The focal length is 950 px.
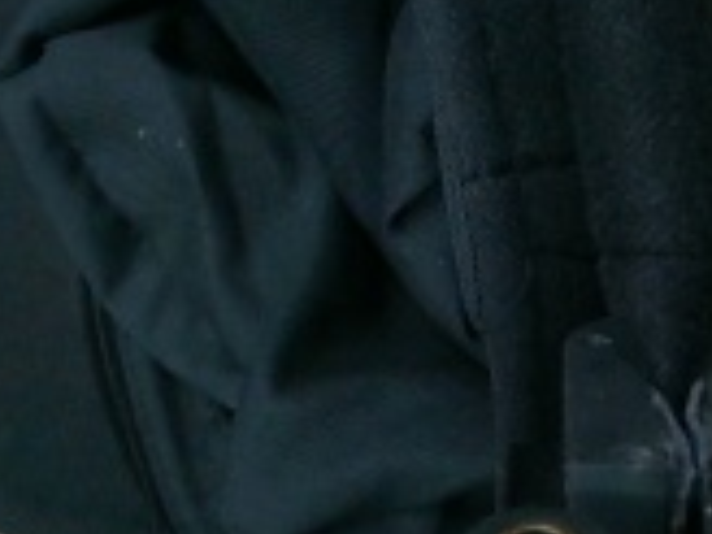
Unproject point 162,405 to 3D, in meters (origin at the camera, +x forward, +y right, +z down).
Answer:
(0.273, -0.051, 0.038)

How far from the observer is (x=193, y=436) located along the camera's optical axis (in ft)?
0.888

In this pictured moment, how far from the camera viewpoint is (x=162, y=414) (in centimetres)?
27.3

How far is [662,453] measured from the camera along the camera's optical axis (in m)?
0.080

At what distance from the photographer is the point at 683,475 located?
0.263 feet

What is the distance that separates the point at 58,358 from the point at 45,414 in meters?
0.017

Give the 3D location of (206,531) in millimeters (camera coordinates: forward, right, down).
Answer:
(263, -39, 71)

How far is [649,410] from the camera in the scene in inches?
3.46

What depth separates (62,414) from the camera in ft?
0.984

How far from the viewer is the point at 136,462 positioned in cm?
28.1

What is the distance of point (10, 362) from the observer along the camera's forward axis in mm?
316

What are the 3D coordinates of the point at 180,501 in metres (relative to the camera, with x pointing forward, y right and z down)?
(0.268, -0.046, 0.064)

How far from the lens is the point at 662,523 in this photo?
0.255 feet
